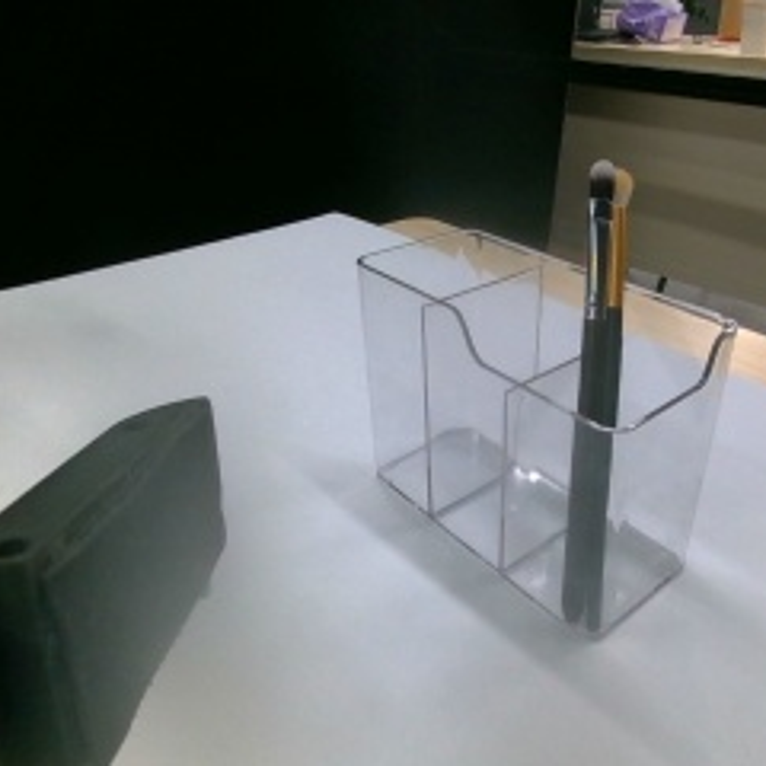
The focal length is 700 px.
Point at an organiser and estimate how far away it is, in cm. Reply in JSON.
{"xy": [544, 432], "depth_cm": 20.5}
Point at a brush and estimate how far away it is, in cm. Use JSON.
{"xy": [592, 384], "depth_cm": 23.3}
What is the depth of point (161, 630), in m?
0.07
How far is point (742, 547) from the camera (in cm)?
26.7
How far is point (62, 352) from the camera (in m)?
0.41
